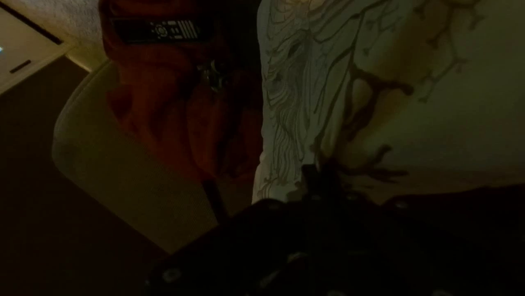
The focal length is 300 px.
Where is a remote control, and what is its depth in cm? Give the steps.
Position in the image: (164, 30)
Opposite edges: (161, 20), (161, 43)
Size in the image = 43 - 20 = 23 px
Physical size ≈ 4.7 cm
Distance = focal length × physical size / size in the image = 300 × 4.7 / 23 = 61.3 cm
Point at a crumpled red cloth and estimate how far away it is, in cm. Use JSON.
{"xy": [164, 102], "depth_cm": 66.9}
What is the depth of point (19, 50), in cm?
155.1
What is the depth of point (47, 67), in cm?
155.2
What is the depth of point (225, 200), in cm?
74.0
